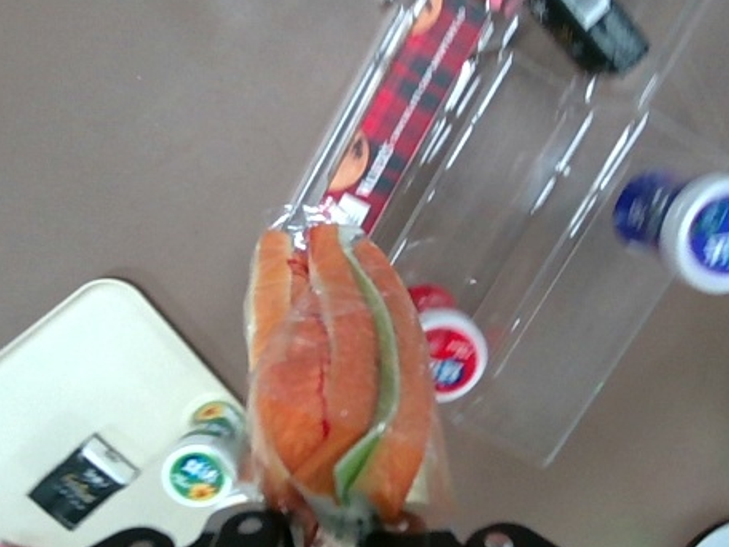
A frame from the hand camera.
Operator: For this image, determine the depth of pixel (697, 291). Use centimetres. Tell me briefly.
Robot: Approximately 55 cm.
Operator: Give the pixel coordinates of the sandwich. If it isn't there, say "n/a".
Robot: (341, 379)
